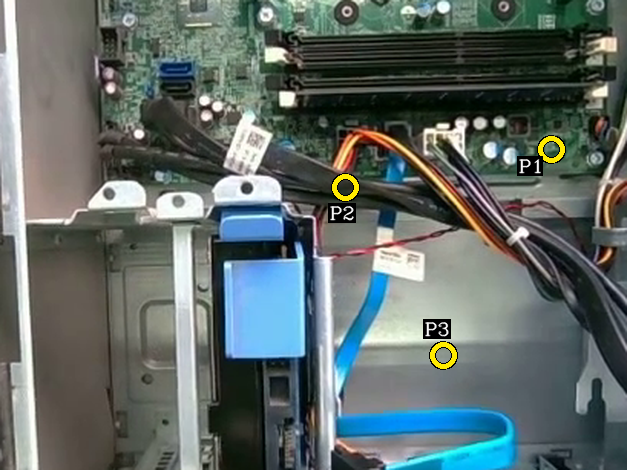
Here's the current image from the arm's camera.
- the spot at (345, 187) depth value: 9.3 inches
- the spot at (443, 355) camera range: 12.7 inches
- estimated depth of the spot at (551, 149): 12.1 inches
